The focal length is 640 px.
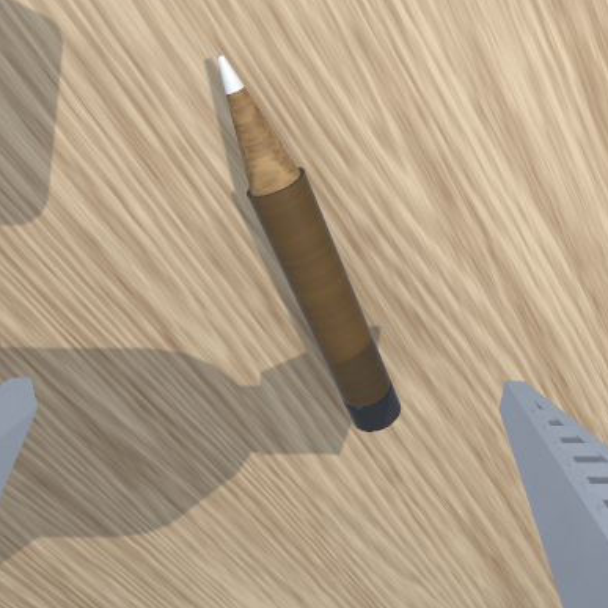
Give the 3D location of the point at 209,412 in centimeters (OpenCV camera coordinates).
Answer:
(-2.9, 3.3, 19.7)

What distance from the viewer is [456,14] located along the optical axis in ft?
0.454

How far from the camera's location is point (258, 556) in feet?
0.764

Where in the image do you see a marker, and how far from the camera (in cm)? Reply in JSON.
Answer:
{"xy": [310, 263], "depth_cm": 15.4}

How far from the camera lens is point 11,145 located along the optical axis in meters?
0.153

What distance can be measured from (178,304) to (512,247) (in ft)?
0.301

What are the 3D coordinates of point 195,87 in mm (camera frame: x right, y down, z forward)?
(-25, -50, 146)

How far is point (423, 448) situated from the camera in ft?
0.678

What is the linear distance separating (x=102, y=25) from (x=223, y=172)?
0.138ft

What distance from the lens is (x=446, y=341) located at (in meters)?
0.185

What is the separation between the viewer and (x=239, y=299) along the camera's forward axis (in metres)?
0.176

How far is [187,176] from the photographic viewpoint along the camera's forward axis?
158 mm

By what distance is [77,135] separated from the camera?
15.2cm

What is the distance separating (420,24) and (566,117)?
43 mm

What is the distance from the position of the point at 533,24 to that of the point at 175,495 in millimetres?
175
